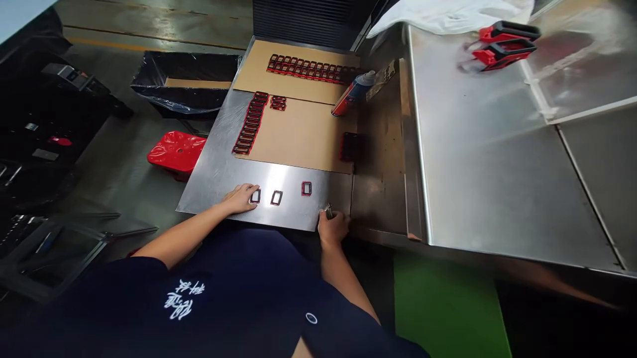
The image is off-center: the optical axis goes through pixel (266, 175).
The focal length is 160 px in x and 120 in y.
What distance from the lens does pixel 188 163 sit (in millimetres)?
922

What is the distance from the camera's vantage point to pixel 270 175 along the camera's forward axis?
0.561 meters

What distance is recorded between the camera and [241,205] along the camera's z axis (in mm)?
452

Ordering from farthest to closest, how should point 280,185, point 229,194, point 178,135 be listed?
point 178,135
point 280,185
point 229,194

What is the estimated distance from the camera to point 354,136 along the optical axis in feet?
2.035

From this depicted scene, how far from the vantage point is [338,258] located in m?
0.380

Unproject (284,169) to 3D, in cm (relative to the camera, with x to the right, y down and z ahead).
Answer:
(6.7, -3.0, 57.1)

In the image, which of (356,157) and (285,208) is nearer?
(285,208)

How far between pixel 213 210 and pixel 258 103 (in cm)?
57.2

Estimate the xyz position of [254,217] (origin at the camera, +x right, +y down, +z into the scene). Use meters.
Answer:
(-0.038, 0.181, 0.507)

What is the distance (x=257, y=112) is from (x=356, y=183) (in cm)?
51.9

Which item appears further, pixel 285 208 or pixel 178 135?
pixel 178 135

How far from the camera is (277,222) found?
1.661ft

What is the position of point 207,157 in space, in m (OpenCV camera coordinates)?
(-0.220, -0.091, 0.583)

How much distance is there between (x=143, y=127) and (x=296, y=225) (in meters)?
1.837

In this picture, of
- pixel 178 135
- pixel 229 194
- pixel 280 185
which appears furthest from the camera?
pixel 178 135

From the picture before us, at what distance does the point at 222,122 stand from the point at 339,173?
0.526m

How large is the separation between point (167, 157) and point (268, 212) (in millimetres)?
782

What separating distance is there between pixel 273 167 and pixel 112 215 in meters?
1.616

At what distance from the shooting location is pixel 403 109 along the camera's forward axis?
0.200 meters

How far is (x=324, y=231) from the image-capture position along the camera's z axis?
45.0 cm

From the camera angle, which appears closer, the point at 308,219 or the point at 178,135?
the point at 308,219

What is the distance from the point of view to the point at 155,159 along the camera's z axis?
0.924 m
